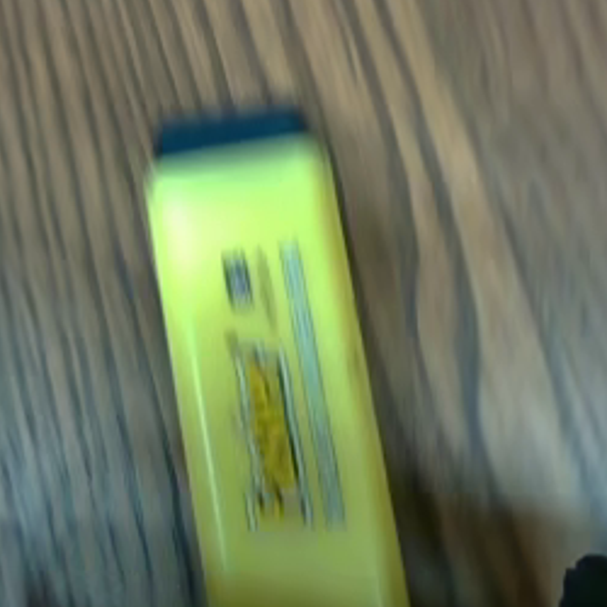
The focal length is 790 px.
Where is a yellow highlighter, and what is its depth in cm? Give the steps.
Location: (287, 477)
Endpoints: (186, 449), (376, 420)
Size in the image = √((376 - 186)² + (449 - 420)²) = 192 px
Physical size ≈ 2.4 cm
Depth = focal length × physical size / size in the image = 790 × 2.4 / 192 = 9.9 cm
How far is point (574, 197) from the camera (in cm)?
11.7
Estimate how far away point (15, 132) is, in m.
0.122
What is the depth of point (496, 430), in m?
0.111
